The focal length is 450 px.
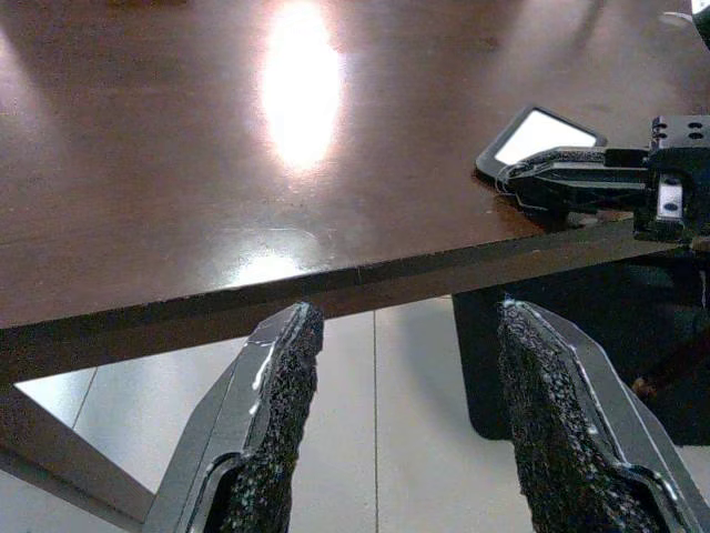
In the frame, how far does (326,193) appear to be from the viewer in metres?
0.232

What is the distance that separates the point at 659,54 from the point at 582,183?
22.4 cm

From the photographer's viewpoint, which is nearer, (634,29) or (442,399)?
(634,29)

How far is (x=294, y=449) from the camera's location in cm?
8.2

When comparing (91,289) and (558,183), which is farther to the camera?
(558,183)

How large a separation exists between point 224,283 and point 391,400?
2.425 ft

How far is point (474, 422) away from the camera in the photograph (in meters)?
0.862

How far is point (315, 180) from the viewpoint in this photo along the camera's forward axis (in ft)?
0.776

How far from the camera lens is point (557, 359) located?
0.263ft

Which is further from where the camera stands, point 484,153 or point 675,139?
point 484,153

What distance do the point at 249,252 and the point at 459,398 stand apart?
0.782 meters

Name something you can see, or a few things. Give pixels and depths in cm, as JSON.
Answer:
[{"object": "phone", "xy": [539, 139], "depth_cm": 26.3}]

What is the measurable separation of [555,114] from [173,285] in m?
0.246

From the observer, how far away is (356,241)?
0.712 ft

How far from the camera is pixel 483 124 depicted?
27.6 cm

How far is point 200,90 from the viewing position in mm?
266

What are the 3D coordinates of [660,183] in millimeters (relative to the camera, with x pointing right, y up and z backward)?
(146, 41, -209)

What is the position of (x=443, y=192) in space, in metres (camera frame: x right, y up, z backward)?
(0.049, 0.041, -0.238)
